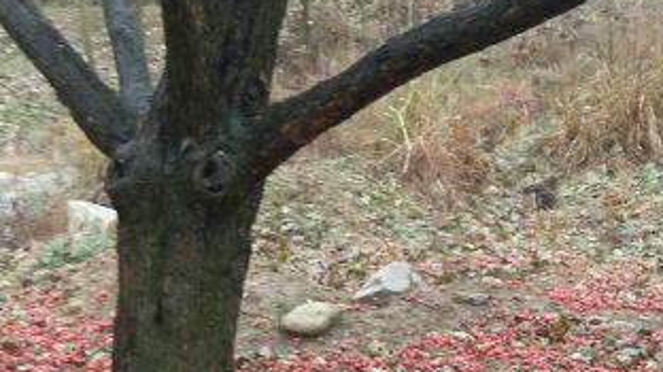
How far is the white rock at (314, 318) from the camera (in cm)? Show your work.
Edges: (281, 317), (337, 322)
Real size ≈ 26.7 cm
Size in the image = √((337 - 281)² + (322 - 317)²) = 56 px
Focal length ≈ 1220 px
Distance from the camera = focal length × real size / size in the image = 1220 × 26.7 / 56 = 581.7 cm
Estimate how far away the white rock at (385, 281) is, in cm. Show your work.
Edges: (356, 290), (418, 281)
Real size ≈ 32.2 cm
Size in the image = √((418 - 356)² + (290 - 281)²) = 63 px
Distance from the camera = focal length × real size / size in the image = 1220 × 32.2 / 63 = 623.6 cm
